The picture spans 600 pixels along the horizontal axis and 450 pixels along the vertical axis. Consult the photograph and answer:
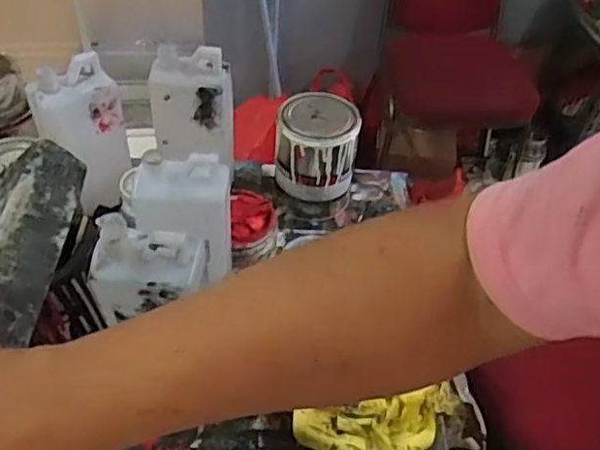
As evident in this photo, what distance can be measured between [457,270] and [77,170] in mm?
251

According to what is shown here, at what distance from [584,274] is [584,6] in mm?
2204

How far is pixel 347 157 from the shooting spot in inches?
32.65

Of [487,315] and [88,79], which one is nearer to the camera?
[487,315]

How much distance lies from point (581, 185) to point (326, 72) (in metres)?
2.007

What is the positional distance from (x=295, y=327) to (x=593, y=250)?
138 millimetres

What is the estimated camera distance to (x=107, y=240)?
0.548 meters

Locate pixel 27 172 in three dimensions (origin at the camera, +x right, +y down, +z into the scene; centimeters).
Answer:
(-16.7, -3.2, 38.1)

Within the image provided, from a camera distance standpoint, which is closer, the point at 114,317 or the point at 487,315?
the point at 487,315

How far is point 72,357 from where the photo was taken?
0.277m

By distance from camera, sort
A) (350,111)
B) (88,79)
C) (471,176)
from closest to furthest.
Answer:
(88,79), (350,111), (471,176)

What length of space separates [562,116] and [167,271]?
2032 mm

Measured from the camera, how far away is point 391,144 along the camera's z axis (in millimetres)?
2077

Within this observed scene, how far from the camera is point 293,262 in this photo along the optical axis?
319 millimetres

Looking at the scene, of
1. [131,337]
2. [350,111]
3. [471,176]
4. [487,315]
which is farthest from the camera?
[471,176]

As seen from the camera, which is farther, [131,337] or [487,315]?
[487,315]

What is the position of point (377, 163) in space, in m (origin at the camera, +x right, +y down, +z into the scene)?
(0.264, -0.210, 2.166)

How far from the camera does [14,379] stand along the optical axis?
0.266 m

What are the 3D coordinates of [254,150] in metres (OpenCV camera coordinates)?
(-0.131, -0.213, 1.806)

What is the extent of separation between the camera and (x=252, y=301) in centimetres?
29.9

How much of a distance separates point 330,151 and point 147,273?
0.332m

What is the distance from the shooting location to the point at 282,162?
0.849 metres

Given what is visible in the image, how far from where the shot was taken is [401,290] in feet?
1.023
